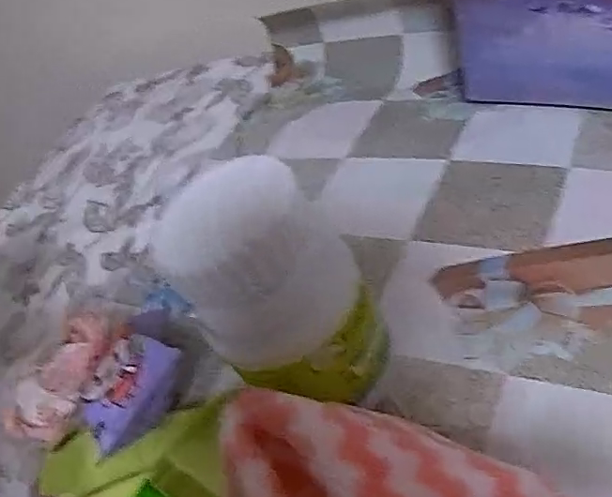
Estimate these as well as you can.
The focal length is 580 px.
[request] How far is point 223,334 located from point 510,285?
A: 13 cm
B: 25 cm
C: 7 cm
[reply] A
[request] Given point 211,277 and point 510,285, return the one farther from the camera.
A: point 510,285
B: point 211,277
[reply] A
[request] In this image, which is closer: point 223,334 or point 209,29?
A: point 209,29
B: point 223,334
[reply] B
